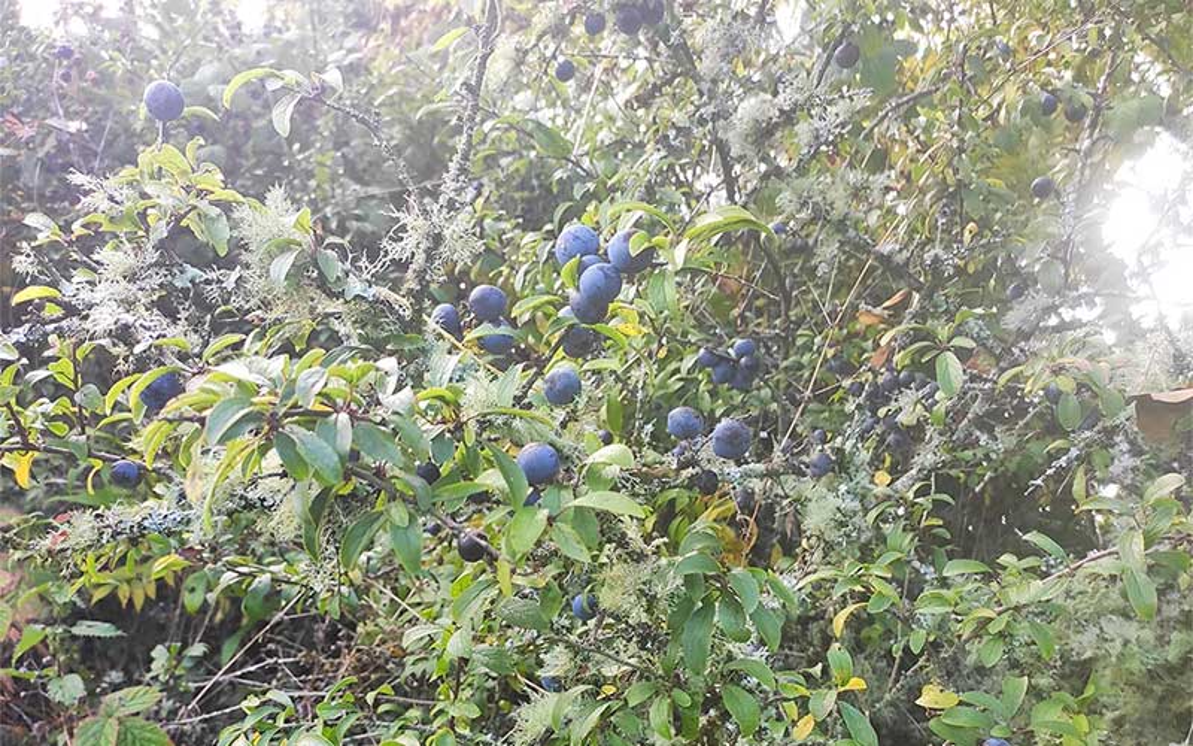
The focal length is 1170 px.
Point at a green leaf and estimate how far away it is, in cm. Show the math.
Position in the image: (698, 637)
Opposite edges: (692, 672), (704, 602)
Span in pixels = √((704 - 692)² + (672 - 602)²) = 71 px
Actual span ≈ 2.5 cm
Distance = focal length · actual span / span in pixels = 1170 · 2.5 / 71 = 41.2 cm
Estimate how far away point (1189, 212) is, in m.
0.59
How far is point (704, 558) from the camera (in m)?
0.41
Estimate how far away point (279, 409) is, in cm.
35.8
